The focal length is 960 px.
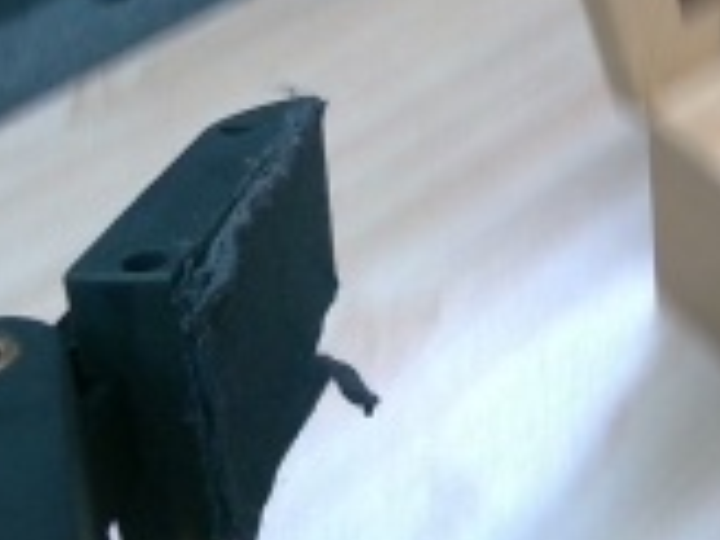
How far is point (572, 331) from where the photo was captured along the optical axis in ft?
0.870

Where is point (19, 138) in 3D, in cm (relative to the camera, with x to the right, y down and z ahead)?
(-12.3, -5.0, 38.1)

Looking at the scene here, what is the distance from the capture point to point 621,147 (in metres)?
0.301

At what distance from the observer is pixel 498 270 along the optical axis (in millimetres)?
286

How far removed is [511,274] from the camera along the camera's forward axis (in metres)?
0.283

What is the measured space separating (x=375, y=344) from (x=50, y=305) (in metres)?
0.109

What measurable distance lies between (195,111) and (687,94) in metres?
0.207

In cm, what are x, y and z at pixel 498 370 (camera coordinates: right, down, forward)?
(3.9, 2.8, 26.4)

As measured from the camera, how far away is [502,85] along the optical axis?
33.4 centimetres

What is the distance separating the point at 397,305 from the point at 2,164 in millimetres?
170

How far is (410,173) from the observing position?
31.9cm

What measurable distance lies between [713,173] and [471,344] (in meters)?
0.097

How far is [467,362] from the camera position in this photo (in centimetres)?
26.9

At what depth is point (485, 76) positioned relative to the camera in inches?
13.32

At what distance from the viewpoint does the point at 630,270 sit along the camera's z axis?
272 millimetres

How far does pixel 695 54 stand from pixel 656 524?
0.113 m

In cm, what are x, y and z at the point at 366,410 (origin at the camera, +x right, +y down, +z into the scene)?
(0.3, 3.7, 26.4)

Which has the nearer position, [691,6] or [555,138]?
[691,6]

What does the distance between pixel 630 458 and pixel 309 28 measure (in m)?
0.221
